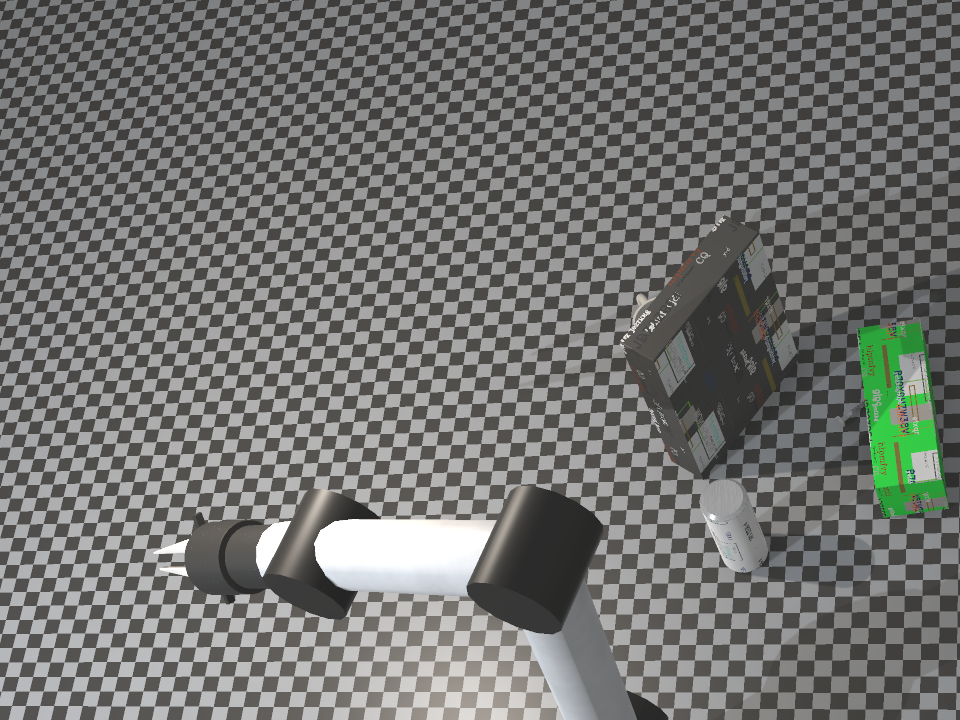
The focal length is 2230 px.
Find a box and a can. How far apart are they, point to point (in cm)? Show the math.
Box: pixel (711, 347), depth ≈ 246.9 cm
Can: pixel (734, 525), depth ≈ 242.5 cm
Gap in the image plane ≈ 19.5 cm
Depth gap = 246.9 − 242.5 = 4.4 cm
Total distance = √(gap in the image plane² + depth gap²) = √(19.5² + 4.4²) = 20.0 cm
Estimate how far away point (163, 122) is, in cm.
315.5
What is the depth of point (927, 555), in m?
2.468
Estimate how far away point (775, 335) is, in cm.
257.4
